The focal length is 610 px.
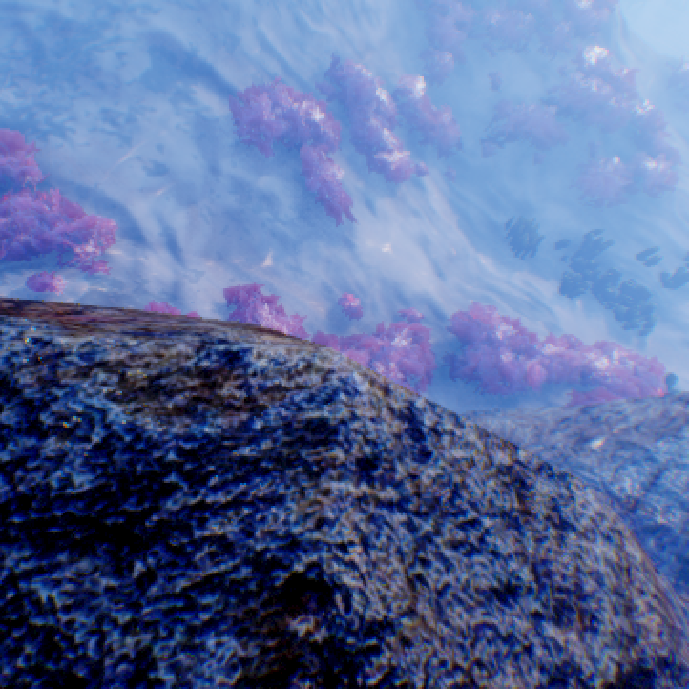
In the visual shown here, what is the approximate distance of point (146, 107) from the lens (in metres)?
10.4

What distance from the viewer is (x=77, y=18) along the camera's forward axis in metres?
10.7

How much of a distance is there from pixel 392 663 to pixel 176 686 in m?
0.44

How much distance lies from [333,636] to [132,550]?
416 mm

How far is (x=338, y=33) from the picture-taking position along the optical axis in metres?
13.4

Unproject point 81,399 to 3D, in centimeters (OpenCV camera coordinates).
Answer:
(-59, 12, 132)

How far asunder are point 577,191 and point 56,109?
516 inches

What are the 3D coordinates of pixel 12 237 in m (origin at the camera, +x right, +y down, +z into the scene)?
(-4.66, -1.50, 7.92)

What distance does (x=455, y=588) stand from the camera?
1.53 m

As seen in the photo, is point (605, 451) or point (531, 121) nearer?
point (605, 451)

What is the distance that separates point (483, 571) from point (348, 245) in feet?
33.6

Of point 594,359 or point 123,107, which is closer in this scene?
point 123,107

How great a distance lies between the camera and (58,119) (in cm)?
989

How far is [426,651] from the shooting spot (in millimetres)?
1393

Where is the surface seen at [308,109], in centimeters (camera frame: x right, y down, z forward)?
(-74, -464, 1155)

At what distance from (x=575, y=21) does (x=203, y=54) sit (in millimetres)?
11695

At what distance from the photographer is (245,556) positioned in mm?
1237

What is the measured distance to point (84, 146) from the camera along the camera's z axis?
9793 mm

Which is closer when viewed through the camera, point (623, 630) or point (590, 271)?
point (623, 630)

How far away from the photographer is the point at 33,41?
34.4 ft

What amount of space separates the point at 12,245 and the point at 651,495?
309 inches

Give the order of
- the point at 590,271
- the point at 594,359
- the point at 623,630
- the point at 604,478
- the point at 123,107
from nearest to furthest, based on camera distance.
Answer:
1. the point at 623,630
2. the point at 604,478
3. the point at 123,107
4. the point at 594,359
5. the point at 590,271

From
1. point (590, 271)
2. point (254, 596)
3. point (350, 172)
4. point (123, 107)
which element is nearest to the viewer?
point (254, 596)
